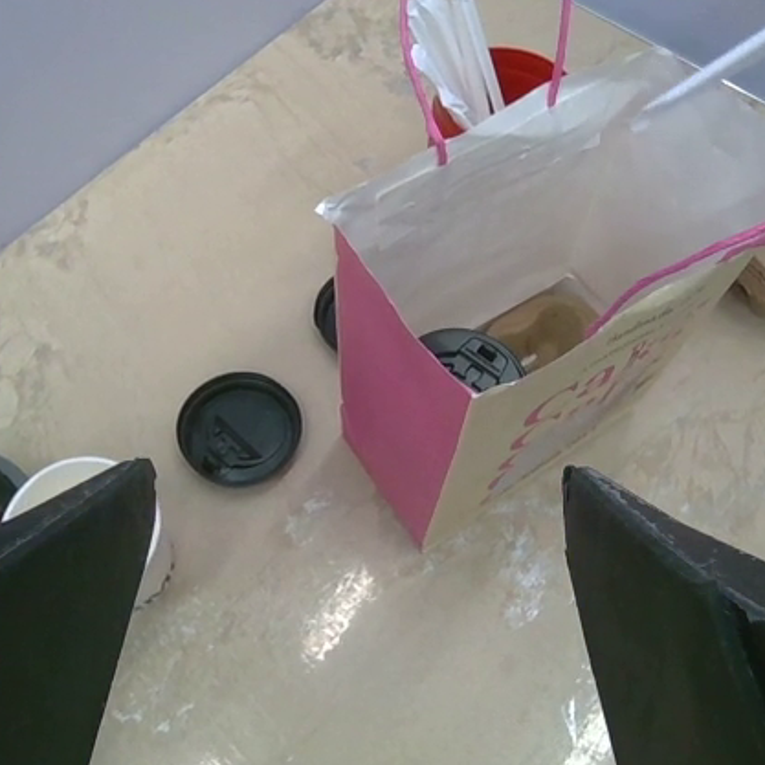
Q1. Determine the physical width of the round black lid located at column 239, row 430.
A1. About 0.089 m.

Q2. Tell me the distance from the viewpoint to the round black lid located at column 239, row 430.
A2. About 0.545 m.

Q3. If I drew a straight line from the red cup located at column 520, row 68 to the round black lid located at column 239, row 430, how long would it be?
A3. About 0.350 m.

